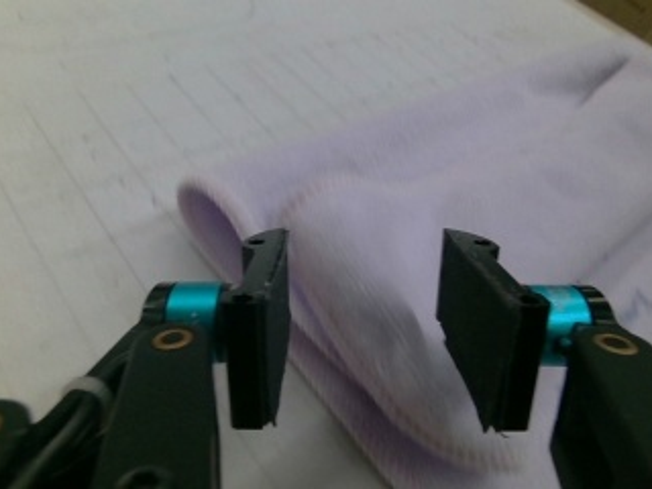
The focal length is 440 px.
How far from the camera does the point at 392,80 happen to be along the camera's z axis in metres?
0.247

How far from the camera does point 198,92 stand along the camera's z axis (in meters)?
0.196

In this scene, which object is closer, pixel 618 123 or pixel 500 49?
pixel 618 123

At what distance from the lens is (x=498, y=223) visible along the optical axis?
0.548ft

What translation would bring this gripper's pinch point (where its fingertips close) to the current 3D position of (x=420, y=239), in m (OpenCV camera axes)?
(0.021, -0.009, 0.024)

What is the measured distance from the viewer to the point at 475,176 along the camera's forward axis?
18.1 cm

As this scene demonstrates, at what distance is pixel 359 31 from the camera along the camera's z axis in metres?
0.273

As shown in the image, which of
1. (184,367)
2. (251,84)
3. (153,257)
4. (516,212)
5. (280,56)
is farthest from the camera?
(280,56)

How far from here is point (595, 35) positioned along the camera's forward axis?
38.7 centimetres

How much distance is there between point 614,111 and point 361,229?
0.203 m

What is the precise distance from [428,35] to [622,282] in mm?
197

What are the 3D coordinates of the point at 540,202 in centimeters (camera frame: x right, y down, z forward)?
(8.8, -1.7, 18.0)

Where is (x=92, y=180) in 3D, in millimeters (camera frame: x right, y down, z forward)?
(-81, -22, 152)

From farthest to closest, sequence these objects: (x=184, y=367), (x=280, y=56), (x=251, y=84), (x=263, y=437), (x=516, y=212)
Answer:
(x=280, y=56), (x=251, y=84), (x=516, y=212), (x=263, y=437), (x=184, y=367)

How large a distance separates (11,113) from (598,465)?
0.655 ft

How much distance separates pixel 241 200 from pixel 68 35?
14.4cm

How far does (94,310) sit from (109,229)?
1.17 inches

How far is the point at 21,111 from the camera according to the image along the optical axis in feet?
0.533

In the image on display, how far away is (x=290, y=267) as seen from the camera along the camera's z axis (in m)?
0.115

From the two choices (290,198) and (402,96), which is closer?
(290,198)

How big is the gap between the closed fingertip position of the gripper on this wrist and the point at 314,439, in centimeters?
4.7

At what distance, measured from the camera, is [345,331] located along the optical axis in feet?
0.332

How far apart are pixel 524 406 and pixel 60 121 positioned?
0.582 ft

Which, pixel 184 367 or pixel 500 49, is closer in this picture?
pixel 184 367

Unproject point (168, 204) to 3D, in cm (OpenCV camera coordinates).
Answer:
(-5.5, -1.4, 15.4)

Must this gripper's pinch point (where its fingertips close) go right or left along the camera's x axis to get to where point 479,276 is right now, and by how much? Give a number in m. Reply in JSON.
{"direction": "right", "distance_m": 0.021}

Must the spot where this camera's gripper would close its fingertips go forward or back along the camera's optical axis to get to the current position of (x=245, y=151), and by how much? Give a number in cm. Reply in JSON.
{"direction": "forward", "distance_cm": 6.7}
